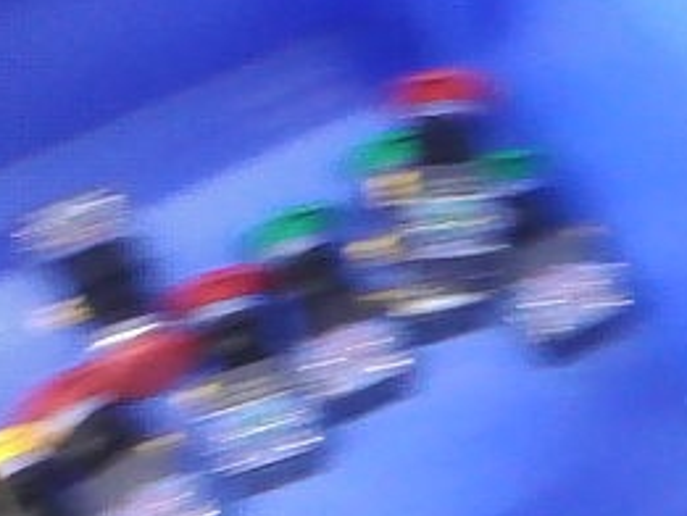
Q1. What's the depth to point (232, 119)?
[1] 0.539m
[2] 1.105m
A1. [1]

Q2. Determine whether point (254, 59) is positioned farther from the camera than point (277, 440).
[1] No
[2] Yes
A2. [2]

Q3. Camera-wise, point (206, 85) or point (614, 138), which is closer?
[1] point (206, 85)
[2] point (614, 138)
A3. [2]

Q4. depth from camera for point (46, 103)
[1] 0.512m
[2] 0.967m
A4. [1]

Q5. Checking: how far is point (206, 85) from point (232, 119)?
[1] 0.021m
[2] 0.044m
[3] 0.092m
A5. [1]

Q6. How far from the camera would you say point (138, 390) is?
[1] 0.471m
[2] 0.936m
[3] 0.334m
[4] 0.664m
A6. [1]

